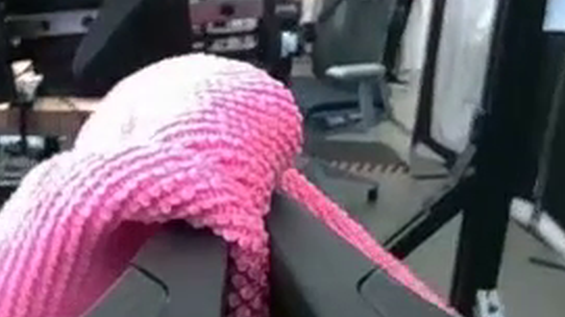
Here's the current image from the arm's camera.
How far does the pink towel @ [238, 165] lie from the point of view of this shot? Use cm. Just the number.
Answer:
9.2
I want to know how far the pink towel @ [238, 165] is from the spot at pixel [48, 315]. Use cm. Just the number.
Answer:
3.2
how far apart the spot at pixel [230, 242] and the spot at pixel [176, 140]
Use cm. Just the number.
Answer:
1.6
